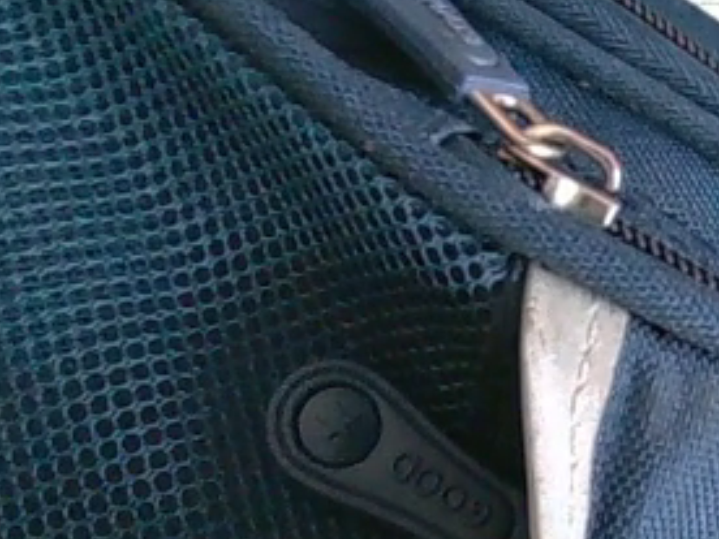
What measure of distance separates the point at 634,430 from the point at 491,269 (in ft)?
0.071

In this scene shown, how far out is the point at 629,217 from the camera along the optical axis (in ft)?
0.345

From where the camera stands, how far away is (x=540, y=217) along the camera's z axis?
99 millimetres

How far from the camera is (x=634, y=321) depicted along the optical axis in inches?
3.90

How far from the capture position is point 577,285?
0.323ft

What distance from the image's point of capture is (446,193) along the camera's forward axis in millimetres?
101

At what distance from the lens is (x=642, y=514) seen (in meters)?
0.098

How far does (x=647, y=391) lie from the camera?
3.89 inches

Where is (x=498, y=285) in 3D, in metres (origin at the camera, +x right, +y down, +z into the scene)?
(0.014, 0.002, 0.102)

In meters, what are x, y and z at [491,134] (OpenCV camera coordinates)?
(0.014, -0.014, 0.106)

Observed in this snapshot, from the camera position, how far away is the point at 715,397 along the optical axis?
0.101 m

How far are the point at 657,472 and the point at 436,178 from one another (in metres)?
0.037

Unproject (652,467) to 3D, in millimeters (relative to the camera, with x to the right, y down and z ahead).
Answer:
(29, 20, 98)

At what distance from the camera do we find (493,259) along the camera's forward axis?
4.04 inches
